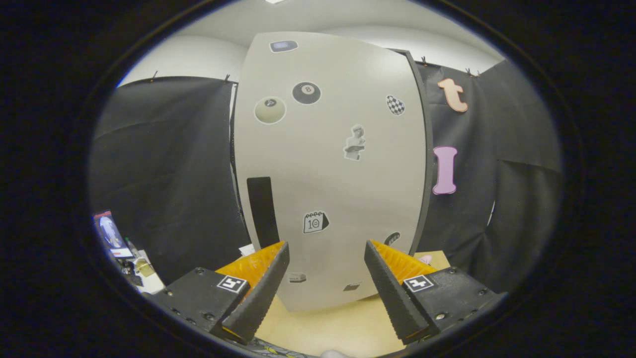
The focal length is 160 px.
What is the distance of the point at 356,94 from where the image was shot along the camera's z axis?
0.754 feet

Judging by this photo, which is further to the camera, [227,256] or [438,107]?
[227,256]

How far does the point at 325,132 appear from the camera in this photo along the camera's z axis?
22.8 cm

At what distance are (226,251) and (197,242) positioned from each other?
0.253 meters

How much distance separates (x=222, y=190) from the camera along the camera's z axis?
3.094 ft

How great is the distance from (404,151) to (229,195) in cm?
108.9

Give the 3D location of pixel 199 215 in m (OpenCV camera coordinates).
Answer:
(-0.830, 0.264, 0.814)

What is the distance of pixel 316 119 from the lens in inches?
8.65

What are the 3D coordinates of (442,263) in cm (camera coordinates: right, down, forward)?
(63.0, 49.8, 53.3)

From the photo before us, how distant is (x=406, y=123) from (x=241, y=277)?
36.2 cm

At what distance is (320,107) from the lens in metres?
0.218

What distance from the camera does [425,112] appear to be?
274mm

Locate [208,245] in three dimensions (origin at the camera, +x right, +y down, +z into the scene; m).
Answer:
(-0.827, 0.539, 0.837)

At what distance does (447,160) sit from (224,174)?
1420 millimetres

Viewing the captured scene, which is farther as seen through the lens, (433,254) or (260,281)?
(433,254)

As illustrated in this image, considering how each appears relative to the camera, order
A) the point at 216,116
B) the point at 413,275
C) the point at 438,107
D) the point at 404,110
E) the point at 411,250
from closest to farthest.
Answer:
the point at 413,275
the point at 404,110
the point at 411,250
the point at 438,107
the point at 216,116

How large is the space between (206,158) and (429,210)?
4.800 feet

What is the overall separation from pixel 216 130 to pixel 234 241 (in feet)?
3.078

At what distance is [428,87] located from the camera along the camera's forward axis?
0.653 meters

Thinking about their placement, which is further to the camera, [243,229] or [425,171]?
[243,229]

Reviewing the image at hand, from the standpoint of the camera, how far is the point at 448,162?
70.0 cm

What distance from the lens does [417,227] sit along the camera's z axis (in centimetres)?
33.8

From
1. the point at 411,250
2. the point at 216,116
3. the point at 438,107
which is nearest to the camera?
the point at 411,250
